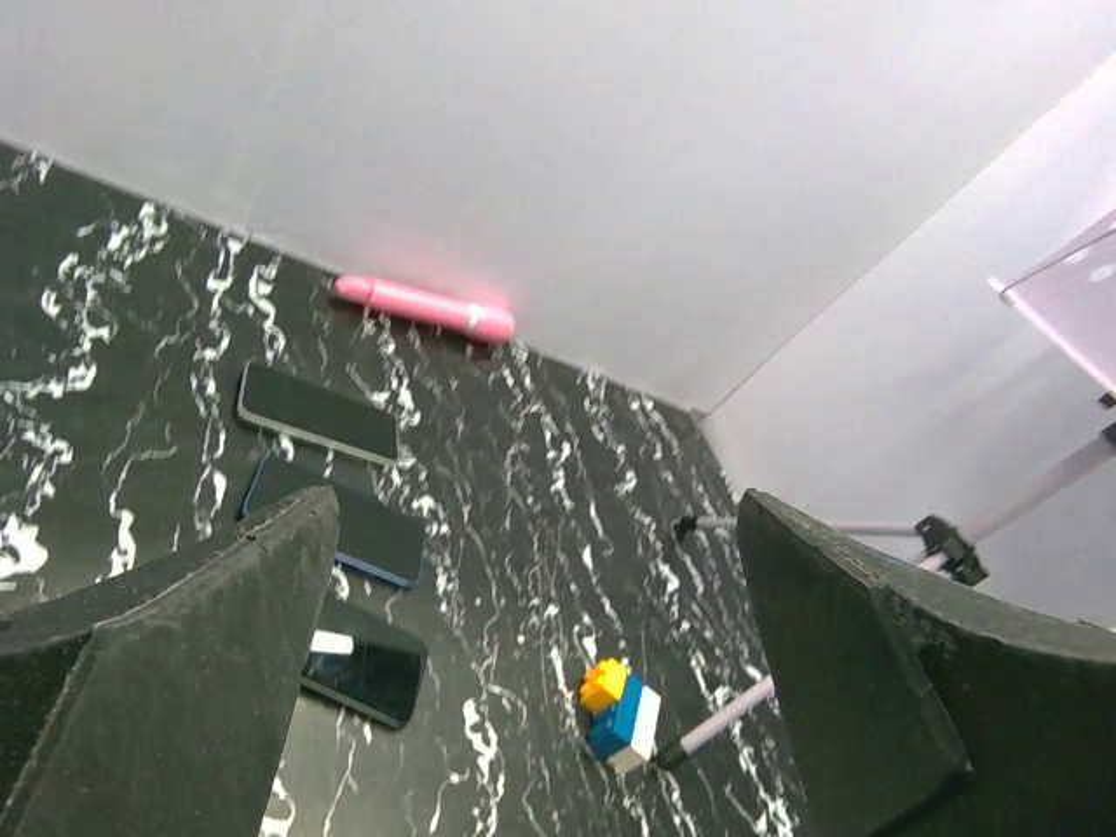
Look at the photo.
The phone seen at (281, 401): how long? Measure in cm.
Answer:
I'd say 15 cm.
